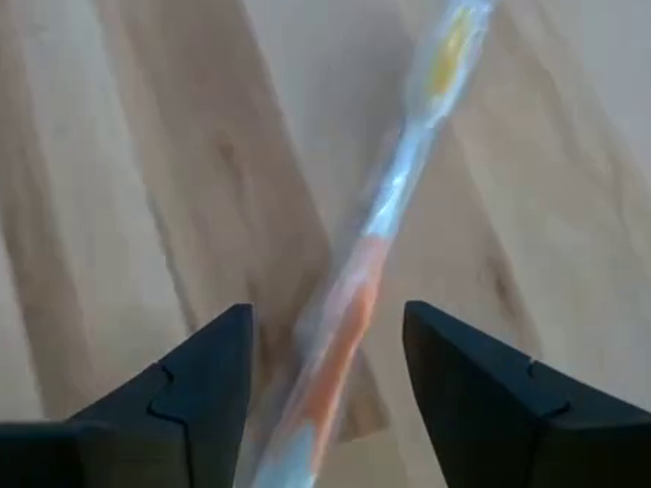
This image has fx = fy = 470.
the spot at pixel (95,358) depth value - 12.3cm.
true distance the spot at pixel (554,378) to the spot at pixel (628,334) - 7.3cm.
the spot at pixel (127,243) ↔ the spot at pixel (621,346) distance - 13.5cm.
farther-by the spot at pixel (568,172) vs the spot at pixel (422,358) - 3.9cm.
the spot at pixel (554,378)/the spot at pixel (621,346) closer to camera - The spot at pixel (554,378).
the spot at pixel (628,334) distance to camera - 12.8cm.
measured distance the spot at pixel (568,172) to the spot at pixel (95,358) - 14.0cm.
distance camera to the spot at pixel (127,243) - 12.8cm.
